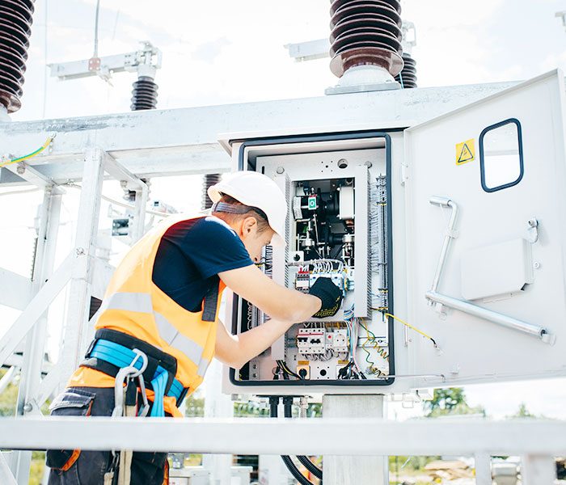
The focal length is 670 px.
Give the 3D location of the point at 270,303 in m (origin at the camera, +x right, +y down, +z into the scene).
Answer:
(-0.04, 0.22, 2.37)

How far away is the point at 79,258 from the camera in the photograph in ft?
12.1

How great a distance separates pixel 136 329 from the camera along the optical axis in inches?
81.0

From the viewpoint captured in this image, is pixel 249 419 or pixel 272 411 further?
pixel 272 411

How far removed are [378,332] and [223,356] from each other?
0.80 meters

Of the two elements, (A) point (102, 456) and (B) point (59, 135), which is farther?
(B) point (59, 135)

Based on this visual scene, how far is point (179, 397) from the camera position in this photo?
2.15 meters

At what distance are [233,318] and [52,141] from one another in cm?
158

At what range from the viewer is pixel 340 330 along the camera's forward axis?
320 centimetres

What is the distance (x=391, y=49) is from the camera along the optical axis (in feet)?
12.0

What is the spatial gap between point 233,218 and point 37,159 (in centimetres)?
189

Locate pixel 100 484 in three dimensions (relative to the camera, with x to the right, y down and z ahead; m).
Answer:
(-0.51, 0.67, 1.88)

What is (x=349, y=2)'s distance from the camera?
373 cm

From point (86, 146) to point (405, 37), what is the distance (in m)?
2.96

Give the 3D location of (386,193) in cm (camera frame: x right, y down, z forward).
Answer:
(49, -23, 323)

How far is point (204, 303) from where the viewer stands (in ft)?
7.23

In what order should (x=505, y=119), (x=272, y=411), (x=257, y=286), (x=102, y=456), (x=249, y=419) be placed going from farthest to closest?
(x=272, y=411)
(x=505, y=119)
(x=257, y=286)
(x=102, y=456)
(x=249, y=419)

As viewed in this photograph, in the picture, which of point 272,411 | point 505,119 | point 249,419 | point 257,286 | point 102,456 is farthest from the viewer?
point 272,411

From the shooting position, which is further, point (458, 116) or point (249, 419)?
point (458, 116)

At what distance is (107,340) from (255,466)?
13.5 meters

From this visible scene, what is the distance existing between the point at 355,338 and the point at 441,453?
2208mm

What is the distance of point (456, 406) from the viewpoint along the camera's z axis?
25.9 meters

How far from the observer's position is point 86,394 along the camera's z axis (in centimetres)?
196
